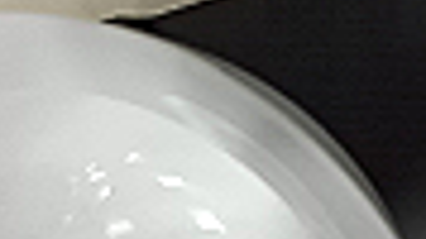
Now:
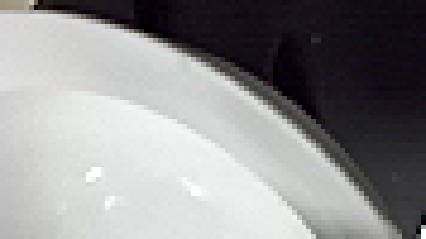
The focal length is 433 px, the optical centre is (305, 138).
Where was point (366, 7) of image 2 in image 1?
[380, 98]
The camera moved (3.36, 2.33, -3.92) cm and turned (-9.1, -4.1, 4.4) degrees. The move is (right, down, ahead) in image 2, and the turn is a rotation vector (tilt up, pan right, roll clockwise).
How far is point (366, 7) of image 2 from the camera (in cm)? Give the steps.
Match in image 1: (380, 98)
Lens distortion: small
Corrected for the turn = (380, 98) rotated by (9.1, 4.1, -4.4) degrees = (409, 19)
Parallax in x = 409 - 366 = 43 px
Pixels from centre = 409 - 305 = 104 px
Depth = (focal length * move right - pixels from centre * move ahead) / parallax = (433 * 3.36 - 104 * (-3.92)) / 43 = (1454.88 - (-407.68)) / 43 = 1862.56 / 43 = 43.3 cm
